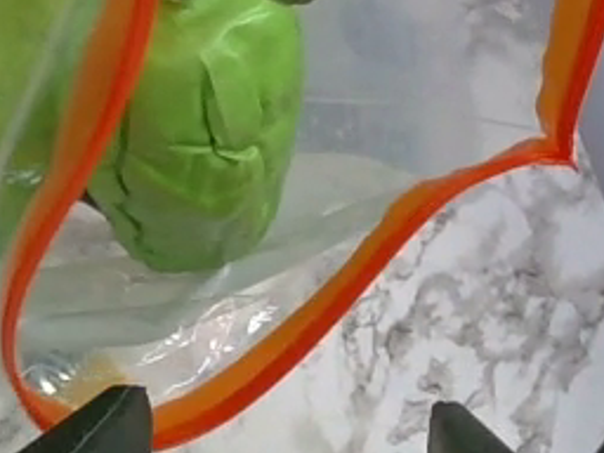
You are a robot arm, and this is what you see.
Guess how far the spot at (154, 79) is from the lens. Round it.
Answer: around 6 inches
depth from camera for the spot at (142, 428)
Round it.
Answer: around 6 inches
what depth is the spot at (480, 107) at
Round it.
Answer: around 25 inches
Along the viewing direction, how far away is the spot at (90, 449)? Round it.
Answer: around 4 inches
